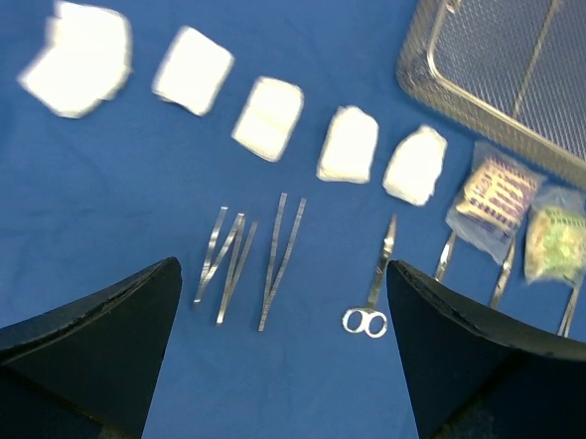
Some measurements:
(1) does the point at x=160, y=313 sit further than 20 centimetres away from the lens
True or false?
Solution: false
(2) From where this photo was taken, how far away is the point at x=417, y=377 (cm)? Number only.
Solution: 11.3
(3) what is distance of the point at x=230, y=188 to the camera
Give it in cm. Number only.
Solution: 36.6
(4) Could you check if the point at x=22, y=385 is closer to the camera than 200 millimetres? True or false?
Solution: true
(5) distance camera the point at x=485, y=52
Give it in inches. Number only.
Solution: 17.0
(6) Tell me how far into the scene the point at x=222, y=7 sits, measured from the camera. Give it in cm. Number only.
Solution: 35.2
